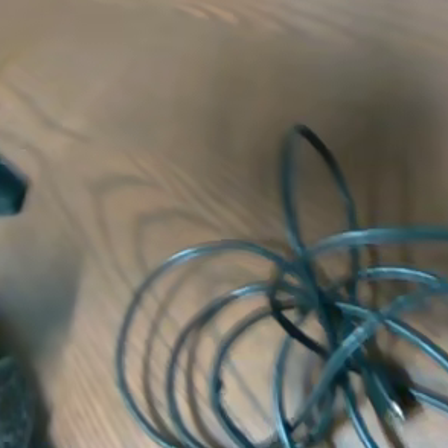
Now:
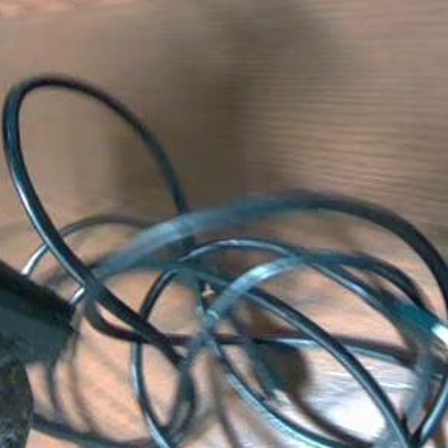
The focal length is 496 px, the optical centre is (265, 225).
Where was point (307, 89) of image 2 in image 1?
out of view
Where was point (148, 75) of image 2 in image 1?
[343, 115]
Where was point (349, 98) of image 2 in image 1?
out of view
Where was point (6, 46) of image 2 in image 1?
[214, 47]
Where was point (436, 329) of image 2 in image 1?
out of view
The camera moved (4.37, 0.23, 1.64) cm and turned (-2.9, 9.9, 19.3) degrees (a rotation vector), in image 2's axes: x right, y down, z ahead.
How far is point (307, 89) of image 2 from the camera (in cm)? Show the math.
Same point in image 1: out of view, so can't triangulate
Estimated depth ≈ 27.1 cm
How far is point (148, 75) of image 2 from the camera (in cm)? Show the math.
Same point in image 1: (343, 115)
Lens distortion: small
Without the rotation = (343, 115) rotated by (2.9, -9.9, -19.3) degrees = (214, 84)
Disparity in x = 214 - 148 = 66 px
Pixels from centre = 214 - 265 = -51 px
Depth = (focal length × move right - pixels from centre × move ahead) / disparity = (496 × 4.37 - (-51) × 1.64) / 66 = (2167.52 - (-83.64)) / 66 = 2251.16 / 66 = 34.1 cm
